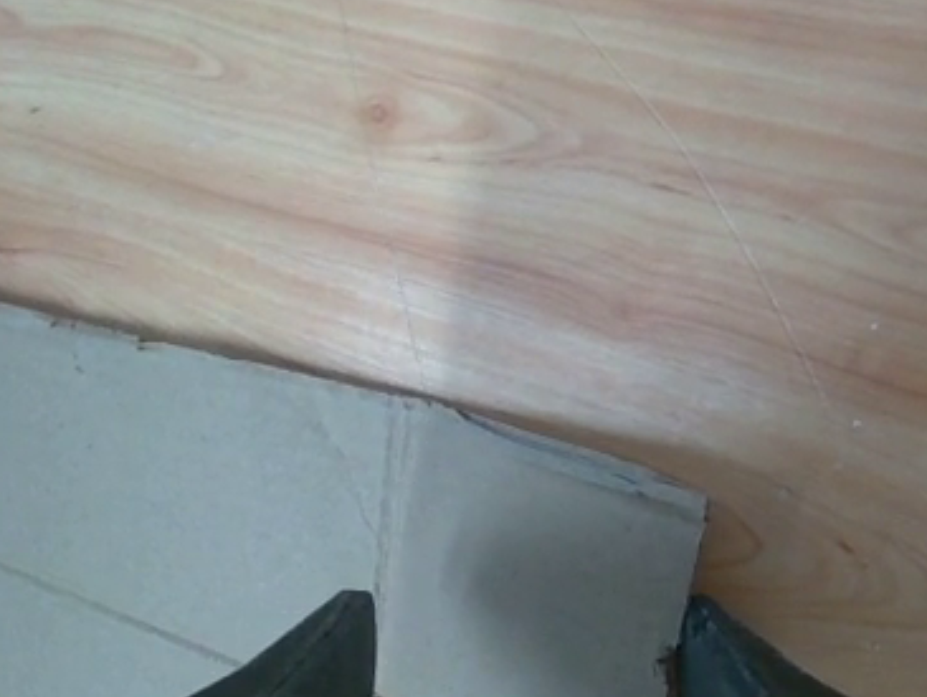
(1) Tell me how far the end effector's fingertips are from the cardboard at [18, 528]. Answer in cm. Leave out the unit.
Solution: 13.2
